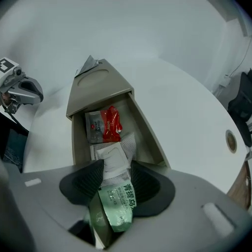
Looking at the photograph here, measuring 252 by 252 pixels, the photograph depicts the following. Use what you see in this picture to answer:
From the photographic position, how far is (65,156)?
138 mm

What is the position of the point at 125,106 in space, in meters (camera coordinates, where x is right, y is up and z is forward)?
(0.000, 0.045, 0.165)

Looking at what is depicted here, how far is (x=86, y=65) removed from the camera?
161mm

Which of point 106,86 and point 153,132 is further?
point 106,86

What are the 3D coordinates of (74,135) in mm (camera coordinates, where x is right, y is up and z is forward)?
(-77, -15, 96)

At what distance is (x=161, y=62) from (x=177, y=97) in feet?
0.910

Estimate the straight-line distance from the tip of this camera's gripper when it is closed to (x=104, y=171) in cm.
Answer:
3.2

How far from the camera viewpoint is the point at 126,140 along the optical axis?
123 millimetres

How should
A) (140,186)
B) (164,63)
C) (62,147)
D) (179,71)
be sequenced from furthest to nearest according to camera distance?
(164,63)
(179,71)
(62,147)
(140,186)

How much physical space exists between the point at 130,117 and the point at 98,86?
0.089m

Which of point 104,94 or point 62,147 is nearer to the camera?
point 104,94

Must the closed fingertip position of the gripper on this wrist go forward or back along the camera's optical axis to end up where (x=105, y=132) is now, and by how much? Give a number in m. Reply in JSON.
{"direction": "forward", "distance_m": 0.025}

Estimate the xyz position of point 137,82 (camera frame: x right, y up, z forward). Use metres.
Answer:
(0.038, 0.141, 0.223)

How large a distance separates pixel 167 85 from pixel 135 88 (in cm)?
10.5

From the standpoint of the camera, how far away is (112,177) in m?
0.103

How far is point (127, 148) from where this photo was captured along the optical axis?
118 mm

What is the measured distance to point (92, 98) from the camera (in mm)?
109

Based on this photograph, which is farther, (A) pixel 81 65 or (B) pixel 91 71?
(A) pixel 81 65

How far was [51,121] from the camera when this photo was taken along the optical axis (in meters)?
0.197

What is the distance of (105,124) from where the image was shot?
131 mm

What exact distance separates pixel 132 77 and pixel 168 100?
15.4cm

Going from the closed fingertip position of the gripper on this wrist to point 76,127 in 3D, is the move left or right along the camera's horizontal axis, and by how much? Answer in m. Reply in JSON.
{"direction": "left", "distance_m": 0.065}

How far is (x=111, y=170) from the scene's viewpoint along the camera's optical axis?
0.108 meters

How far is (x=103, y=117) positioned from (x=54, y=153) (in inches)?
6.92

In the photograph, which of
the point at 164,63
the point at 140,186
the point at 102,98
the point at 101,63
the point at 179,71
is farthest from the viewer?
the point at 164,63

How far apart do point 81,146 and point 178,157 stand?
173 mm

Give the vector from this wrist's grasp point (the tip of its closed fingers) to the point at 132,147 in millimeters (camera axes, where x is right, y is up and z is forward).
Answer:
(27, 17, 12)
